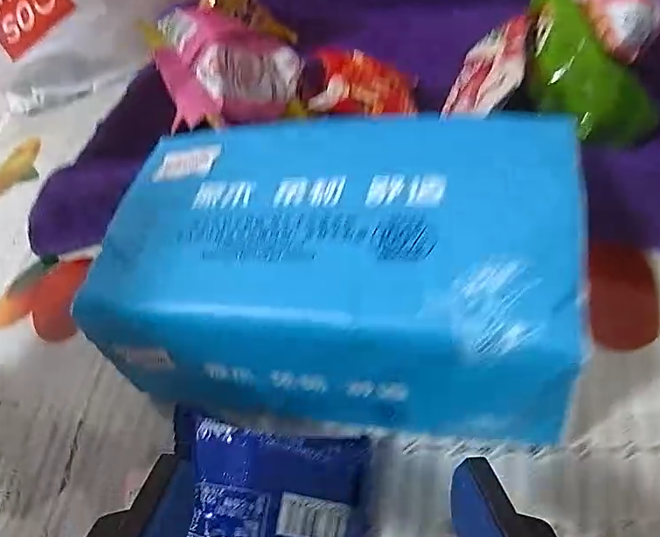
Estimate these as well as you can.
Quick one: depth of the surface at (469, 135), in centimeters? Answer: That's 15.4cm.
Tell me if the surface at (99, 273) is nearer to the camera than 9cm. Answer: No.
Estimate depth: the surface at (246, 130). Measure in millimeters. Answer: Maybe 186mm.
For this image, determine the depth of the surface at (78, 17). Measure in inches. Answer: Roughly 13.7in from the viewpoint.
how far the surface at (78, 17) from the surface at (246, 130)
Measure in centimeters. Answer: Estimated: 27.2cm.
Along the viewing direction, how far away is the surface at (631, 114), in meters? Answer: 0.198m from the camera.
